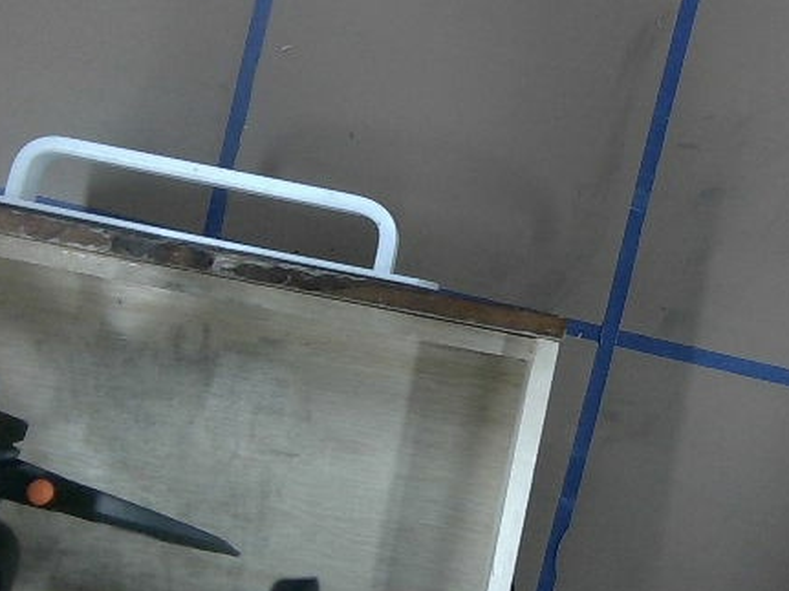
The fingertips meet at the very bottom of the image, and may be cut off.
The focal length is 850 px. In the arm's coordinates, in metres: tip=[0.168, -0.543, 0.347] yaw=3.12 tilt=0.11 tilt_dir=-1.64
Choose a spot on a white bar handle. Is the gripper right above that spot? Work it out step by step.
White bar handle: pixel (37, 154)
Spot straight below the gripper: (542, 423)
Gap right in the picture: about -0.211 m
Gap up in the picture: about 0.115 m
Picture right, in the arm's axes = (cos(yaw), sin(yaw)) = (cos(3.12), sin(3.12)) = (-1.000, 0.022)
Picture up, in the arm's axes = (-sin(yaw), cos(yaw)) = (-0.022, -1.000)
Move = gap right * picture right + gap up * picture up = -0.211 * (-1.000, 0.022) + 0.115 * (-0.022, -1.000) = (0.208, -0.120) m
New position = tip + move = (0.168, -0.543) + (0.208, -0.120) = (0.376, -0.663) m
Distance to move = sqrt(0.208^2 + (-0.120)^2) = 0.240 m
Lined up (within 0.02 m)? 0.240 >= 0.02, so no
